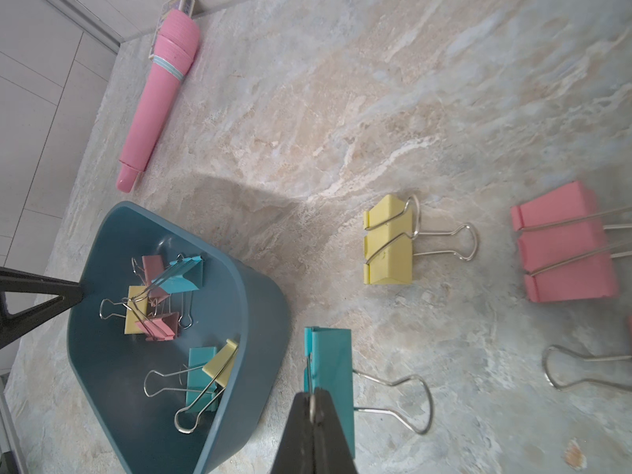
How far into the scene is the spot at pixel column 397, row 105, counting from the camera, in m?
Estimated at 0.214 m.

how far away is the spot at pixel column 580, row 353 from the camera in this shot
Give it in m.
Maybe 0.132 m.

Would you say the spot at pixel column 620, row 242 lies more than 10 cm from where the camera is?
Yes

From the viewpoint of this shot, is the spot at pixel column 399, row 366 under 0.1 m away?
No

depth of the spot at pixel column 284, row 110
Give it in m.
The depth is 0.278 m.

